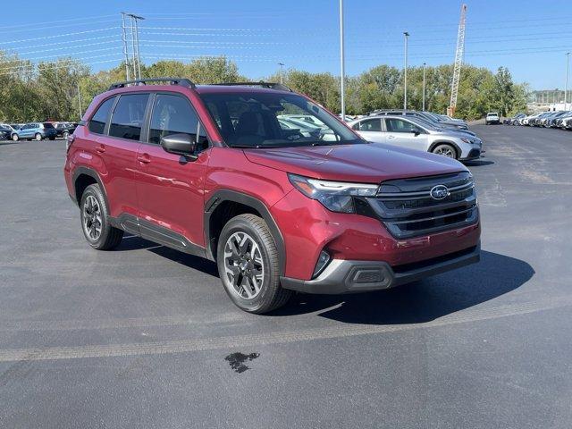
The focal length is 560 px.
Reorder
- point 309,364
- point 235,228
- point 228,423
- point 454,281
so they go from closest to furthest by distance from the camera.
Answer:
point 228,423
point 309,364
point 235,228
point 454,281

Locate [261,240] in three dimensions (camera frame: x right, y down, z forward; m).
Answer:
(-0.19, 0.20, 4.21)

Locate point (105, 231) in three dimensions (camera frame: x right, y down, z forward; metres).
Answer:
(-2.11, 0.20, 6.46)

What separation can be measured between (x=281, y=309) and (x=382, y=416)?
1771mm

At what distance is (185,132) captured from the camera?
199 inches

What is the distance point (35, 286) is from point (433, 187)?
390 centimetres

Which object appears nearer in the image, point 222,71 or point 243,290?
point 243,290

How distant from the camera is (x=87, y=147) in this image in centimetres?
650

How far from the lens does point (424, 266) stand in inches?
163

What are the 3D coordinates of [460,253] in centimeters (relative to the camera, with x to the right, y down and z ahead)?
(140, 31, 446)

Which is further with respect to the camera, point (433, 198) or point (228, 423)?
point (433, 198)

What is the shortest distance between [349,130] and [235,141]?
148 centimetres

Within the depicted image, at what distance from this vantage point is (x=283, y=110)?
5.46m

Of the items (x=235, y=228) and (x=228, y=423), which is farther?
(x=235, y=228)

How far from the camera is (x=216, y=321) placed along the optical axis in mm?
4441

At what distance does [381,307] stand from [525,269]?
194 centimetres

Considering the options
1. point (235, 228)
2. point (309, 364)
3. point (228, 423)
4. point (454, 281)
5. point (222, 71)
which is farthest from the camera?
point (222, 71)

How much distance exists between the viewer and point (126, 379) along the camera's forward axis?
352 centimetres

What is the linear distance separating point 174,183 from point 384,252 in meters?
2.12

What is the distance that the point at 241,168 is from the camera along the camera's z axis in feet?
14.3

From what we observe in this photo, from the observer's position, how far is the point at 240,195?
170 inches

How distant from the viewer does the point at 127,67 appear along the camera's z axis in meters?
51.3

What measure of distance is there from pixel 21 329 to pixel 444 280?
3.76 metres
